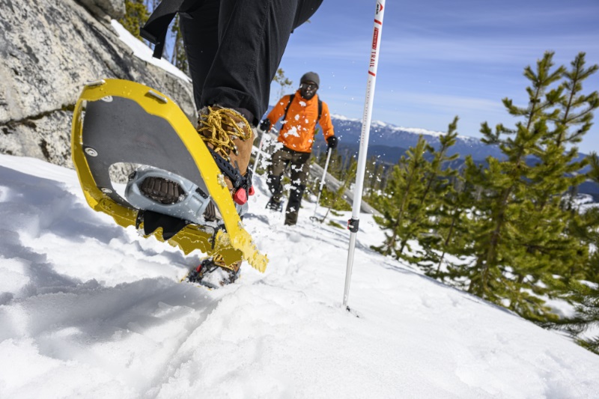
> the snowshoe decking how wide
Measure in centimeters. Digits only.
22.1
> Tell me the distance from the viewpoint to the snowshoe decking. Measure in centimeters. Digits only.
67.8
> the depth at the hiking boot seen at (229,147)? Measure in centimeters. Digits only.
73.1
